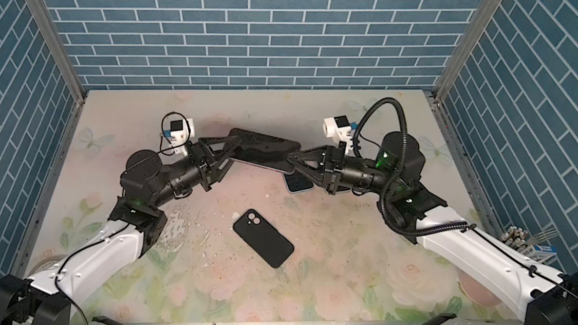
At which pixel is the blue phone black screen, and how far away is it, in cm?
(294, 184), 100.4 cm
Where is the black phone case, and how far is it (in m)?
(266, 240), 0.927 m
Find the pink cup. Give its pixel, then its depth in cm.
(517, 237), 73.1 cm
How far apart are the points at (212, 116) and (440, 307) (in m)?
0.77
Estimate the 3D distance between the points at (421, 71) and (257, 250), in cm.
77.9
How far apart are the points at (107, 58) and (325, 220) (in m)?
0.80
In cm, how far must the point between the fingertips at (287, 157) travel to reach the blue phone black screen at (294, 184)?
30.4
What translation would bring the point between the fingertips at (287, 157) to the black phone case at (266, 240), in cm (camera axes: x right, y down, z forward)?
-2.8, 21.9, 20.8
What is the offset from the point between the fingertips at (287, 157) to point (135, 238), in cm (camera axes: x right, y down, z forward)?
-25.1, 11.6, -12.9
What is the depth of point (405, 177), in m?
0.60
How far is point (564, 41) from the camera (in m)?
0.79
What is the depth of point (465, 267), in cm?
52.9
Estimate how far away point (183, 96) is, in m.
1.24
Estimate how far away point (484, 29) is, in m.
1.05
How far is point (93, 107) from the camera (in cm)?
121.9
